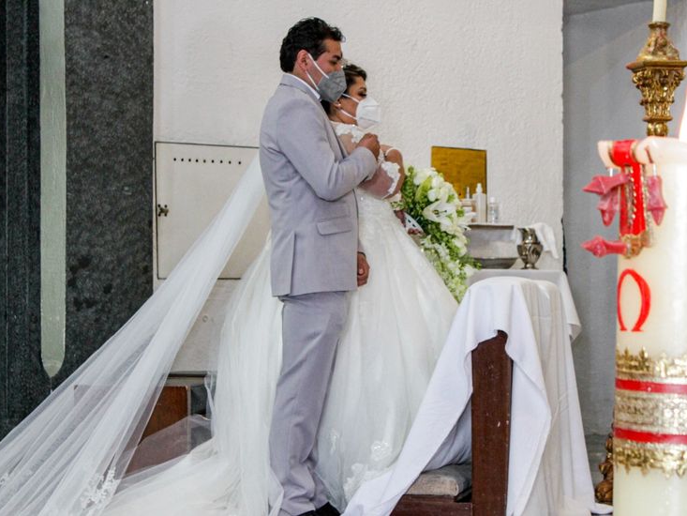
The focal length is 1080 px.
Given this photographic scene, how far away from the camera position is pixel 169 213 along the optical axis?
554cm

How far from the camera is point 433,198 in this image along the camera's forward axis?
4.77 meters

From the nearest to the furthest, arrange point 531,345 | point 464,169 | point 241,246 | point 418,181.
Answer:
point 531,345 < point 418,181 < point 241,246 < point 464,169

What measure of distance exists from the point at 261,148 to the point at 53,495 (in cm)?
146

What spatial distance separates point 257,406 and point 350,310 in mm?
516

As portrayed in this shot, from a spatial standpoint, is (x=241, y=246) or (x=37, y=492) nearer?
(x=37, y=492)

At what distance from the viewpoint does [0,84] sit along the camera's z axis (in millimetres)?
5088

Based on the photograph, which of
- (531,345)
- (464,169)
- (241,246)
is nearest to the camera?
(531,345)

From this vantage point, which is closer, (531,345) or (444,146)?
(531,345)

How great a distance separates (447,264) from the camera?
486 centimetres

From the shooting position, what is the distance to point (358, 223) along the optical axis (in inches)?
172

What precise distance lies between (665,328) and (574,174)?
24.5 ft

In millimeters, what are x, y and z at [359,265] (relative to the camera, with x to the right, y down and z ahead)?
(62, 31, 4199)

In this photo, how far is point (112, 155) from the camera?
5135 mm

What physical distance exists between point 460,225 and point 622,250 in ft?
12.4

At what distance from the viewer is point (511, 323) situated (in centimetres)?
364

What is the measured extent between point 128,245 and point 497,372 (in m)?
2.21

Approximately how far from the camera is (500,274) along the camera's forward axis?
231 inches

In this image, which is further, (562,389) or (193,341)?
(193,341)

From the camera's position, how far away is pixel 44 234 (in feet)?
16.5

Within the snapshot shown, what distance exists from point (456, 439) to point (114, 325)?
190cm

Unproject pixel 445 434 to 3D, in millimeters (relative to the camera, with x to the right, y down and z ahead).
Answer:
(356, 616, 3764)

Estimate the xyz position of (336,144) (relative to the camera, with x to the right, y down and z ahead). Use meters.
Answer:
(-0.03, -0.44, 4.16)
